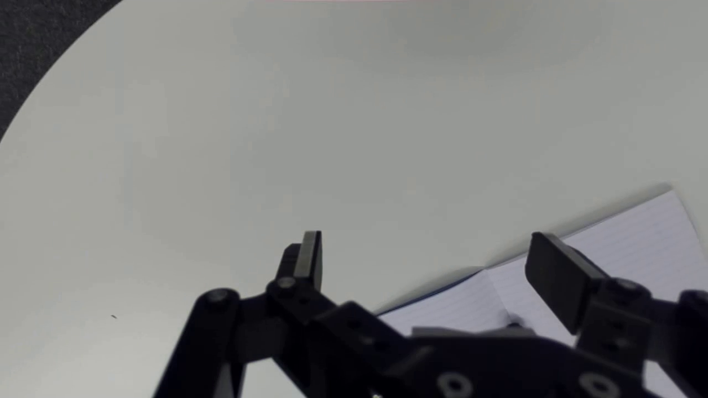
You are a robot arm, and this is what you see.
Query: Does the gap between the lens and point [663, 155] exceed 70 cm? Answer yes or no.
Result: No.
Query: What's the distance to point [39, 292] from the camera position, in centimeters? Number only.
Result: 46.8
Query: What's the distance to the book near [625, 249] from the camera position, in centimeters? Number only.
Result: 34.6
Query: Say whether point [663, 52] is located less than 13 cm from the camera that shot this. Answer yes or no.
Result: No.
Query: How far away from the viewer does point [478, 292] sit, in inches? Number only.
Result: 14.8
